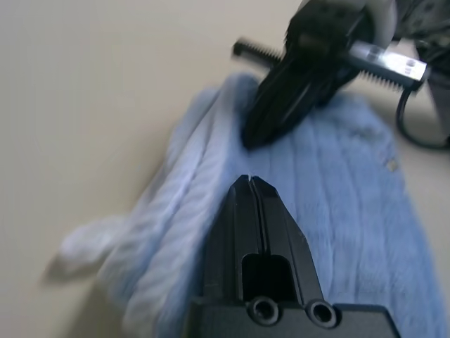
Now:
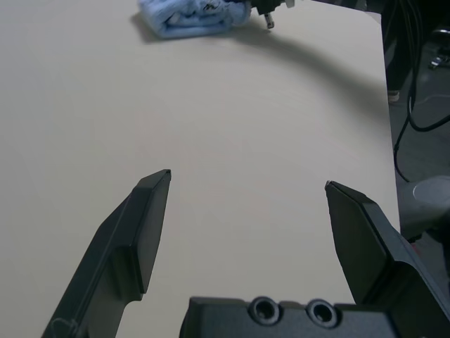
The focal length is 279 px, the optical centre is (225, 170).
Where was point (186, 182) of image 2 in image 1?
hidden
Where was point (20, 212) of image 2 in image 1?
out of view
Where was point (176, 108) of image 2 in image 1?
[138, 107]
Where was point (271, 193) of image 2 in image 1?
hidden
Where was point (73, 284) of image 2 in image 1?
on the gripper
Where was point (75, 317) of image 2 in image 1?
on the gripper
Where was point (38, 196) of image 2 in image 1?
out of view
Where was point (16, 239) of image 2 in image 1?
out of view
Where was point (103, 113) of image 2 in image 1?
[5, 103]
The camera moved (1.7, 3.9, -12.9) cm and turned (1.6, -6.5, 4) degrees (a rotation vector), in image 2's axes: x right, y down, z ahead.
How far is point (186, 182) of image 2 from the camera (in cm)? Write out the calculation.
Match in image 1: hidden, so can't triangulate
Depth by eye ≈ 27.3 cm
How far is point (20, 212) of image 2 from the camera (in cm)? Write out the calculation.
Match in image 1: out of view, so can't triangulate
Depth by eye ≈ 23.9 cm
